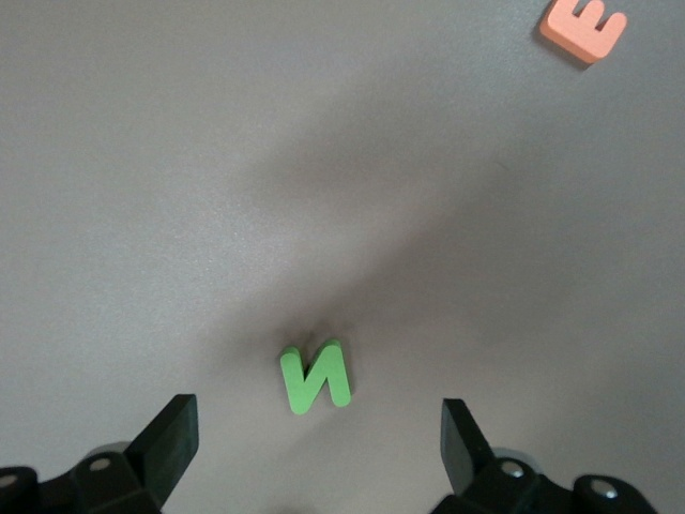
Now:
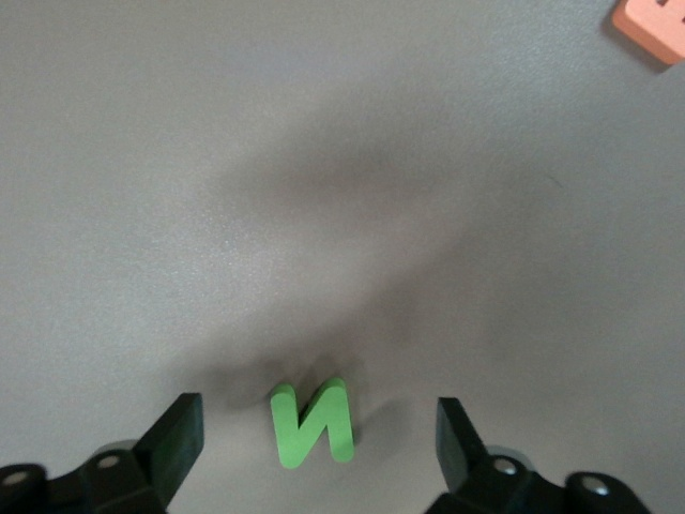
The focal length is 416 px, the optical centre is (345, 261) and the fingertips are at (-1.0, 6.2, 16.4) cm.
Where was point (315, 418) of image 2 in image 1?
[317, 372]
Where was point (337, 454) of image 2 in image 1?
[337, 400]
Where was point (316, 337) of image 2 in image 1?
[314, 307]
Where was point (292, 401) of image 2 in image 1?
[298, 359]
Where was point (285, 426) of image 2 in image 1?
[293, 380]
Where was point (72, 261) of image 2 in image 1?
[110, 257]
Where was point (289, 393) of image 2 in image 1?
[295, 353]
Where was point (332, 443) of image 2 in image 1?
[332, 392]
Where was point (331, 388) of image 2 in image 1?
[328, 347]
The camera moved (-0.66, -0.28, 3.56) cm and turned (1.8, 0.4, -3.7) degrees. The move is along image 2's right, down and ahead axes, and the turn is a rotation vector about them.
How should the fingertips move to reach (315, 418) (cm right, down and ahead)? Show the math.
In image 1: (317, 372)
Lens distortion: small
Corrected for the turn = (317, 372) rotated by (-1.8, -0.4, 3.7) degrees = (306, 384)
Disparity in y = 384 − 418 = -34 px
Pixels from centre = 384 − 261 = 123 px
Depth = (focal length × move down − pixels from centre × move ahead) ÷ disparity = (416 × (-0.28) − 123 × 3.56) ÷ (-34) = (-116.48 − 437.88) ÷ (-34) = -554.36 ÷ (-34) = 16.3 cm
Right of the camera = (x − centre x) × depth ÷ focal length = (315 − 345) × 16.3 ÷ 416 = -1.2 cm
Down from the camera = (y − centre y) × depth ÷ focal length = (418 − 261) × 16.3 ÷ 416 = 6.2 cm
Offset = (right, down, depth) − fingertips = (-1.2, 6.2, 16.3) − (-1.0, 6.2, 16.4) = (-0.2, 0.0, -0.1) cm
Is that point where the fingertips would close? yes
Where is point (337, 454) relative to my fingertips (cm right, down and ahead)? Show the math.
In image 1: (337, 400)
Lens distortion: small
Corrected for the turn = (337, 400) rotated by (-1.8, -0.4, 3.7) degrees = (325, 414)
Disparity in y = 414 − 454 = -40 px
Pixels from centre = 414 − 261 = 153 px
Depth = (focal length × move down − pixels from centre × move ahead) ÷ disparity = (416 × (-0.28) − 153 × 3.56) ÷ (-40) = (-116.48 − 544.68) ÷ (-40) = -661.16 ÷ (-40) = 16.5 cm
Right of the camera = (x − centre x) × depth ÷ focal length = (337 − 345) × 16.5 ÷ 416 = -0.3 cm
Down from the camera = (y − centre y) × depth ÷ focal length = (454 − 261) × 16.5 ÷ 416 = 7.7 cm
Offset = (right, down, depth) − fingertips = (-0.3, 7.7, 16.5) − (-1.0, 6.2, 16.4) = (0.7, 1.5, 0.1) cm
Is that point where the fingertips would close? maybe
